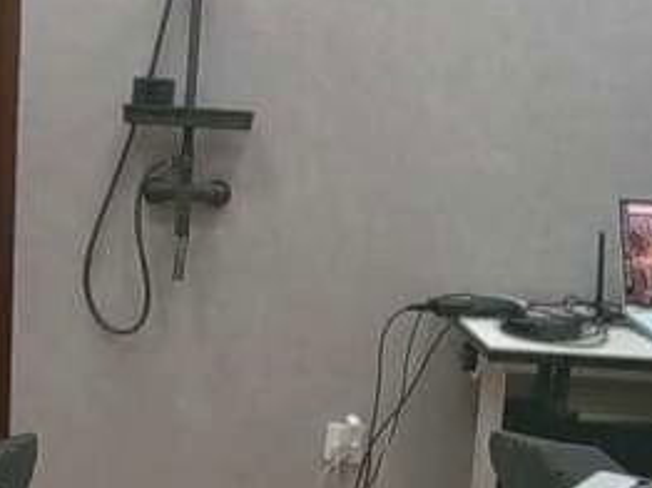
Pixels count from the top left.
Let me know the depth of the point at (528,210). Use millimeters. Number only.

2252

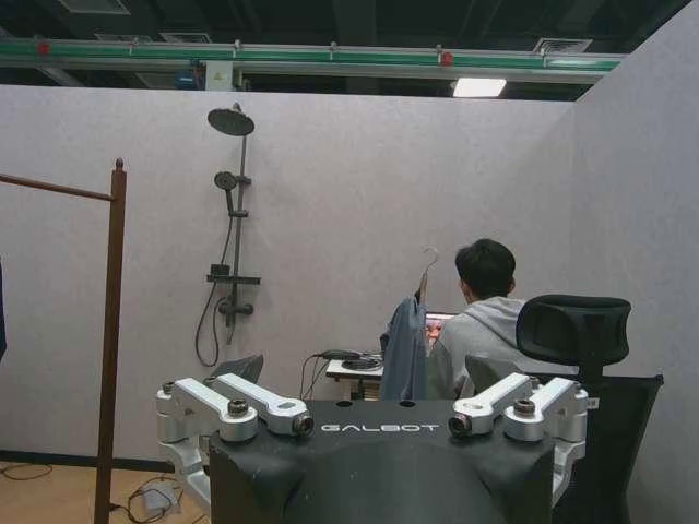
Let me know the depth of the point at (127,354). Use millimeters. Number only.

2426

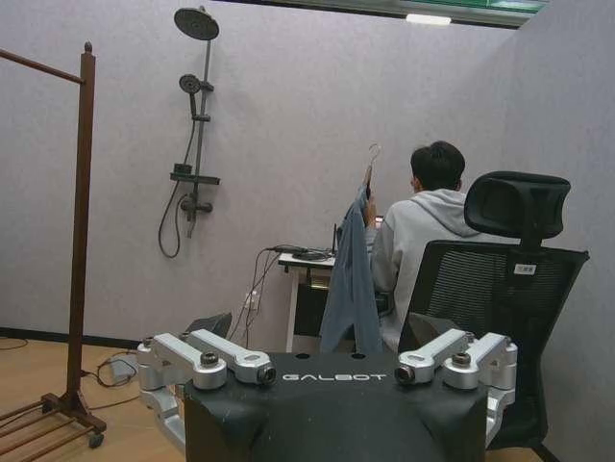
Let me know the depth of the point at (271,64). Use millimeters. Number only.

2263

